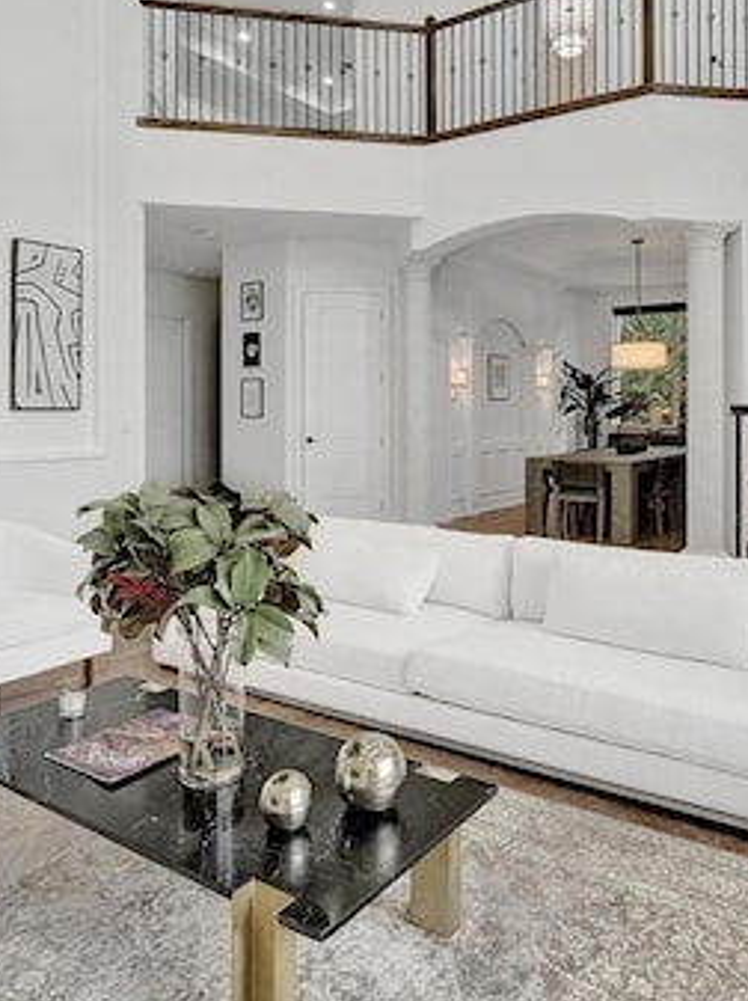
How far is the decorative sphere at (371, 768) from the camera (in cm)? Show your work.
Edge pixels: (371, 732), (371, 813)
True size ≈ 17.8 cm
Apparent size = 813 - 732 = 81 px
Focal length ≈ 830 px
Depth = focal length × true size / apparent size = 830 × 17.8 / 81 = 182.4 cm
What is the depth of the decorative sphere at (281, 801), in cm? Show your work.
Edge pixels: (287, 767), (287, 834)
True size ≈ 14.2 cm
Apparent size = 834 - 767 = 67 px
Depth = focal length × true size / apparent size = 830 × 14.2 / 67 = 175.9 cm
